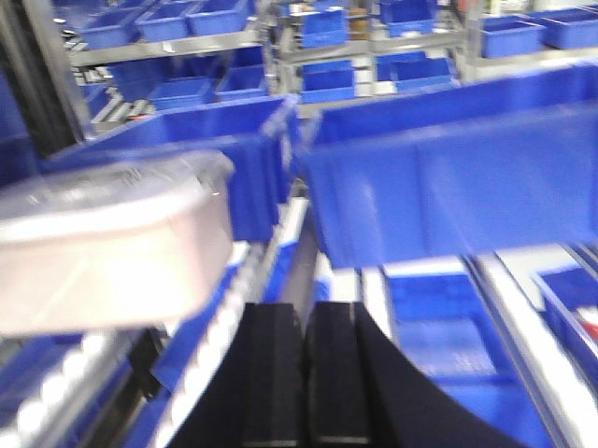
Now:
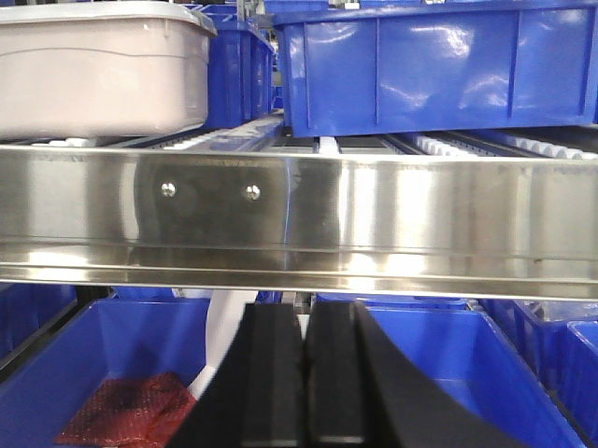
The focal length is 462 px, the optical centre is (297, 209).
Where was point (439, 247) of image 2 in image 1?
out of view
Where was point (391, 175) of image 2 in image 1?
out of view
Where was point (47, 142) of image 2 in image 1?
[66, 335]
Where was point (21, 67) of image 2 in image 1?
[21, 278]
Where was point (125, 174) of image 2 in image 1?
out of view
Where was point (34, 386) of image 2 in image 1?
out of view
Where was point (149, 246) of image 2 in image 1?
out of view
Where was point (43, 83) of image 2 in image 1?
[49, 290]
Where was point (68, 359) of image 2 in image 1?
out of view
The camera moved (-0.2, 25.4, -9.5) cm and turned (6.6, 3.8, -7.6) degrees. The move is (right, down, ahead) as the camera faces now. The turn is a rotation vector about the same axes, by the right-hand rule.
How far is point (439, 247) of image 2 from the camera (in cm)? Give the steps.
Match in image 1: out of view, so can't triangulate
Depth by eye ≈ 31.6 cm
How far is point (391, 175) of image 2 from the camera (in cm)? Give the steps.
Match in image 1: out of view, so can't triangulate
Depth by eye ≈ 30.1 cm
